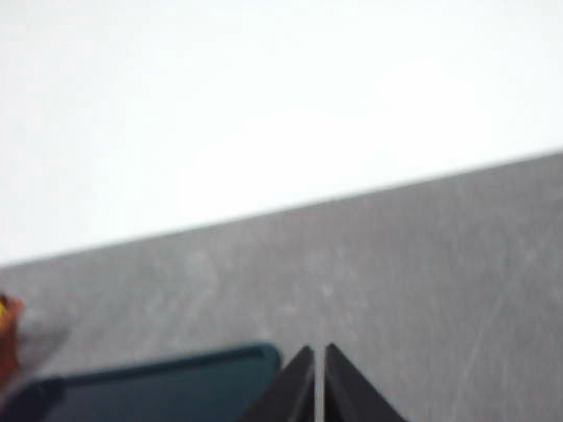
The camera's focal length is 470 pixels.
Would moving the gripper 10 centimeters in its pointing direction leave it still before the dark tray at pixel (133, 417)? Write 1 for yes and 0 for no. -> 1
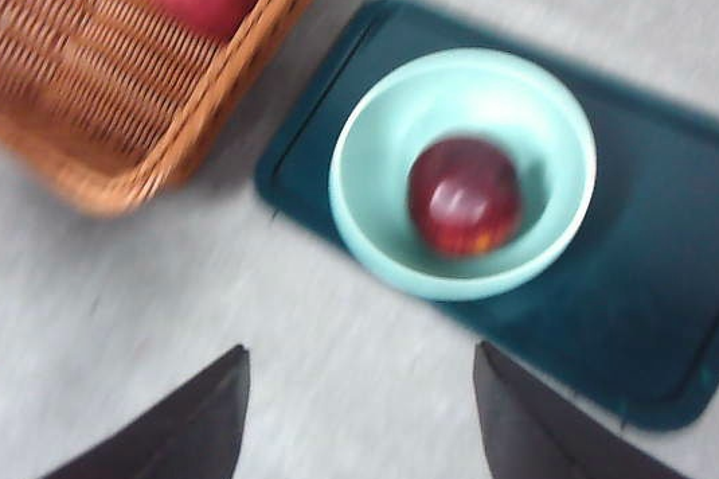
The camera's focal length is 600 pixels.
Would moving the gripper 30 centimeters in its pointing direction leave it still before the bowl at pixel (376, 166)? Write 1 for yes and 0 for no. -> 0
